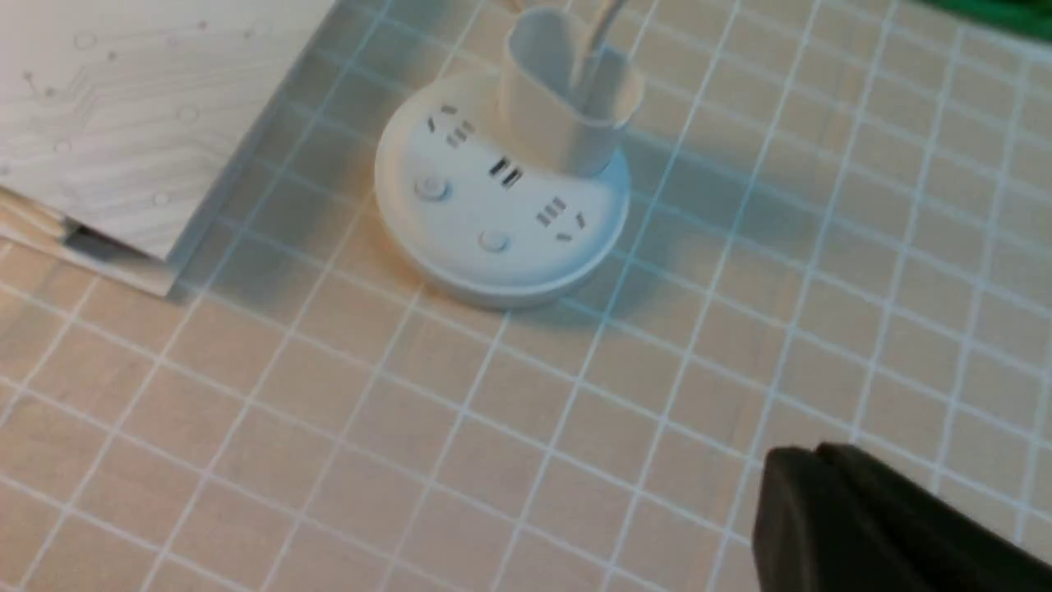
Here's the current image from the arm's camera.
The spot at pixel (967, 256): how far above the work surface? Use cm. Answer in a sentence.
Its height is 0.0 cm.
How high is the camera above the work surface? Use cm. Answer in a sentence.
It's 37.7 cm up.
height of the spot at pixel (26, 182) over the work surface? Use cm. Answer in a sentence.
Its height is 3.9 cm.
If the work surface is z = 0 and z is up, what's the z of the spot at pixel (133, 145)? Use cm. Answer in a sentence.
It's 3.9 cm up.
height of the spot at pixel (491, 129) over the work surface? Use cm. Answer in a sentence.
Its height is 3.3 cm.
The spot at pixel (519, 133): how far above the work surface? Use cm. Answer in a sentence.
Its height is 4.0 cm.
